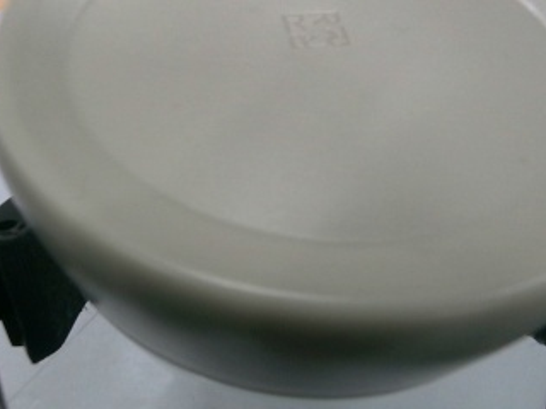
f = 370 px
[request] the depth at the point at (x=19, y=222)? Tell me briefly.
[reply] The point at (x=19, y=222) sits about 0.075 metres away.
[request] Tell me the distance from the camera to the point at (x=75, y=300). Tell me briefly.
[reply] The point at (x=75, y=300) sits about 0.086 metres away.
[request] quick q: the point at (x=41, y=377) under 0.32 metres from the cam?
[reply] Yep
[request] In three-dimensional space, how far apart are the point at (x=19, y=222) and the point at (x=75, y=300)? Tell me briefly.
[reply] ~0.023 metres
